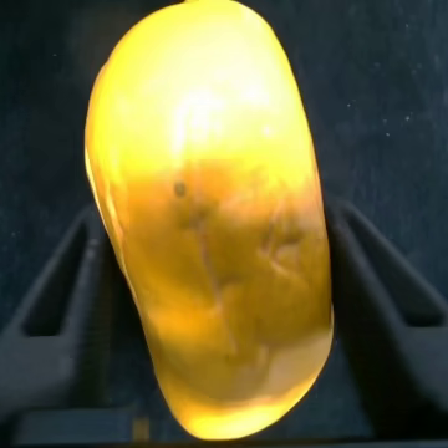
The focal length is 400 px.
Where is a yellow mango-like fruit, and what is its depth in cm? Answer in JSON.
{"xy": [202, 161], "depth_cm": 7.3}
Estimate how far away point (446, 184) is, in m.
0.185
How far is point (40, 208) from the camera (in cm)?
11.5
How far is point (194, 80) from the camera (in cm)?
7.5
